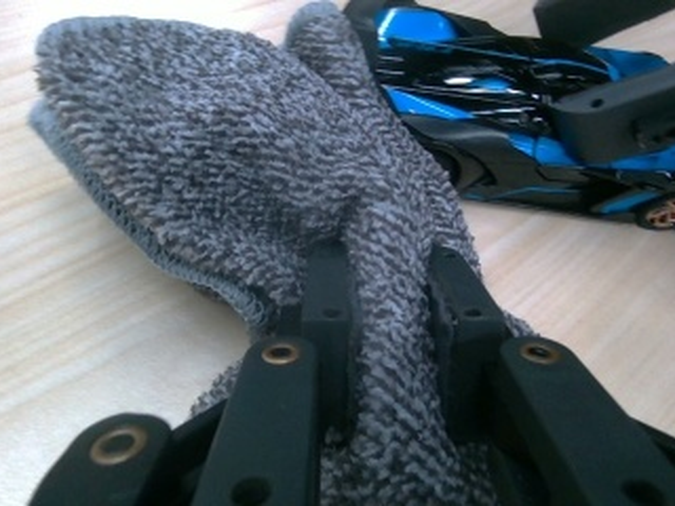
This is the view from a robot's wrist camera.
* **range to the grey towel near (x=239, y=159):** 0.084 m
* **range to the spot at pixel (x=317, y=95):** 0.094 m
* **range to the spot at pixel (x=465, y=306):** 0.075 m
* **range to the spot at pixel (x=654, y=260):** 0.157 m
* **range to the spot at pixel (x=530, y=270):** 0.147 m
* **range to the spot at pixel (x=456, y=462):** 0.074 m
